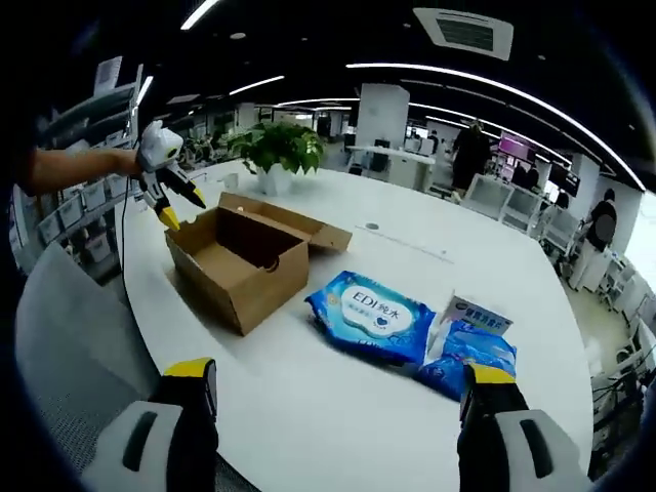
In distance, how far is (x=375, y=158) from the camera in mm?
4481

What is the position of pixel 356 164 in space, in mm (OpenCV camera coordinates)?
(409, -2240, 4542)

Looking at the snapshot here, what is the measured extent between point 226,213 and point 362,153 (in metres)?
4.780

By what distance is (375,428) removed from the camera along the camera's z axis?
7.46 inches

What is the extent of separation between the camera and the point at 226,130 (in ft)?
15.878

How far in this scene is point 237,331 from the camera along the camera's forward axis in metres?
0.286

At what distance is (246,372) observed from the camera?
0.773 feet

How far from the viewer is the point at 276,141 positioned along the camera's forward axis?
2.130 feet

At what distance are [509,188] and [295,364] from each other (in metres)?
2.152

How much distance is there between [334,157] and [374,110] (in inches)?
69.61

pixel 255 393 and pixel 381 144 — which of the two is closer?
pixel 255 393

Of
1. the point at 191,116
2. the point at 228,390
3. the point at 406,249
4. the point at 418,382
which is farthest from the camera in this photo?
the point at 191,116

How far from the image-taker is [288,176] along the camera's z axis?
81.2 centimetres

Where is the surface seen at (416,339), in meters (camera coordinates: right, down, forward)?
(0.104, 0.101, 0.261)

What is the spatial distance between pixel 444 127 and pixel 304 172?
635.0 cm

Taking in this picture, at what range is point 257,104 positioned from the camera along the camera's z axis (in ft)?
15.754

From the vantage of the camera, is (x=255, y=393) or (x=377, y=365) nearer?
(x=255, y=393)

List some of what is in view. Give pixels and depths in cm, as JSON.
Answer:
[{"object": "potted plant", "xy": [274, 149], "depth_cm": 66.1}, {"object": "blue wipes pack", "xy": [374, 313], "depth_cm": 29.8}, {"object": "small white carton", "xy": [481, 318], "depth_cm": 27.8}]
